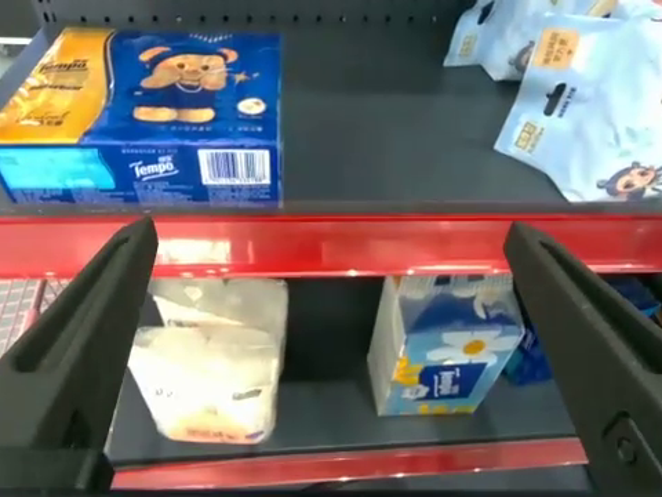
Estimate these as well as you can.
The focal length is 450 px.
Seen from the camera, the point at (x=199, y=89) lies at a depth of 27.0 cm.
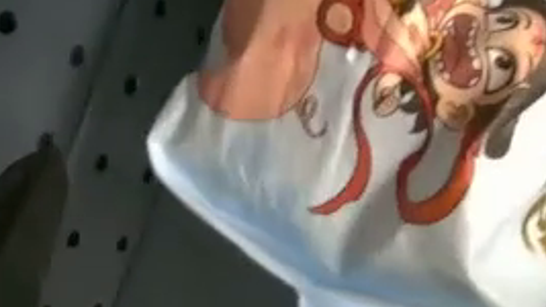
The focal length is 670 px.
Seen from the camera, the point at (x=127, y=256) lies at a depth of 24.2 cm.
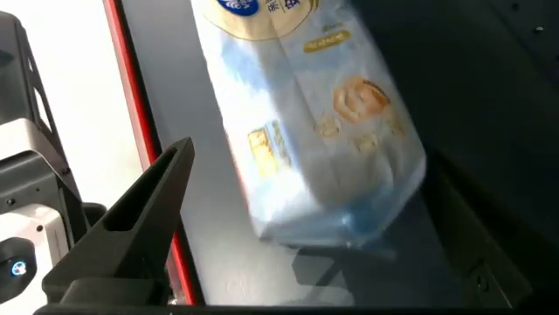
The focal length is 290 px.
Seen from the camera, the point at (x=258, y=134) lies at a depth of 10.6 cm.
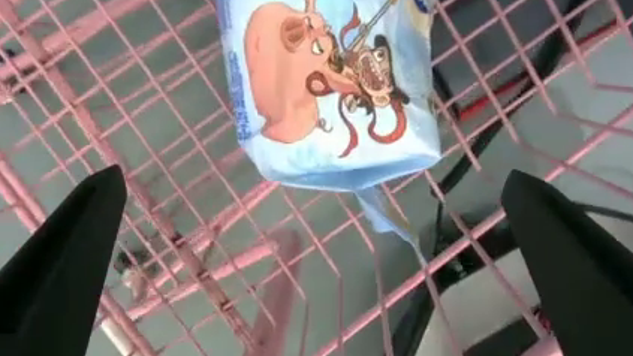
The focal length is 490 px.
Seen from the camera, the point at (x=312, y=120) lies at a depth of 17.3 cm.
